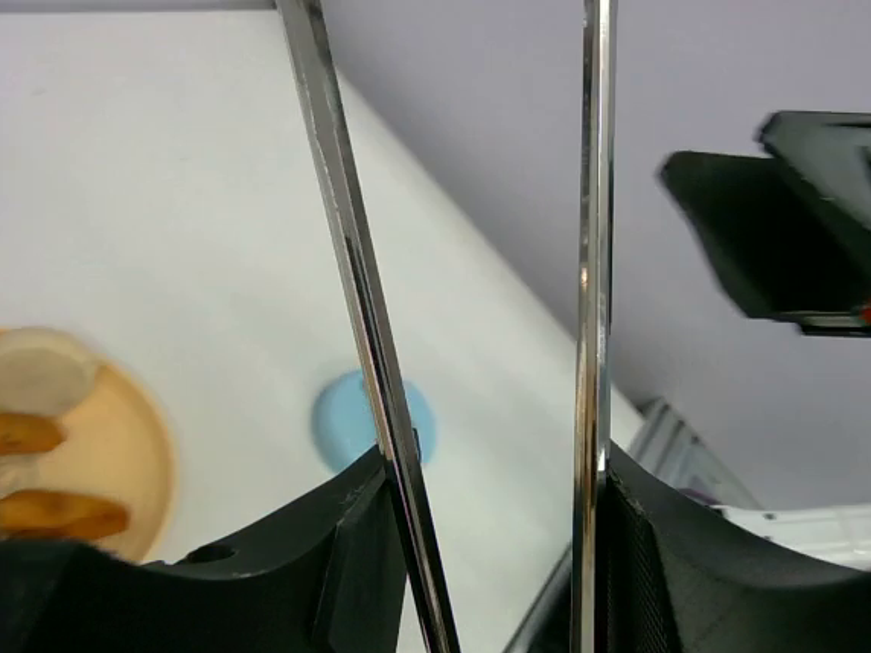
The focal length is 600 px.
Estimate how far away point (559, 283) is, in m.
0.793
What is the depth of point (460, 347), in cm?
63.3
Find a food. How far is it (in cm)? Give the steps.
Location: (22, 433)
Endpoints: (31, 414), (31, 452)
Span in the image = 452 - 414 = 38 px
Physical span ≈ 2.4 cm
Depth = focal length * physical span / span in the image = 600 * 2.4 / 38 = 37.9 cm
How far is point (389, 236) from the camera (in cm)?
65.4
